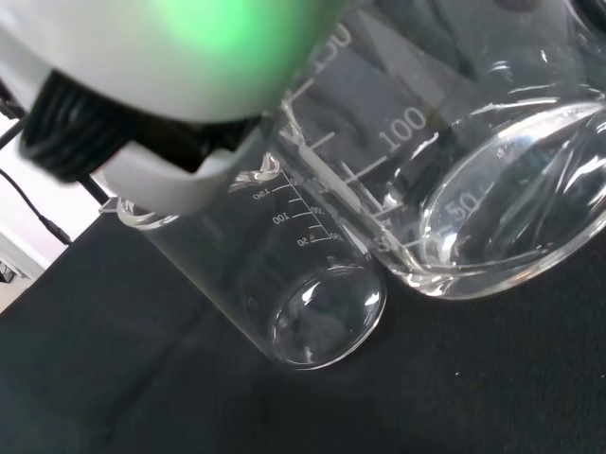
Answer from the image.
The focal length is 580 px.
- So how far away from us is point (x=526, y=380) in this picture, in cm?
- 20.3 cm
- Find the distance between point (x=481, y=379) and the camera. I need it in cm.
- 21.2 cm
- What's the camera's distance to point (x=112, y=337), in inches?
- 14.2 in
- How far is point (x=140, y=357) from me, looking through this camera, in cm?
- 33.1 cm
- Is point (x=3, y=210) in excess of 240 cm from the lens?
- no
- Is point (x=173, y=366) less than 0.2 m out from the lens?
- no
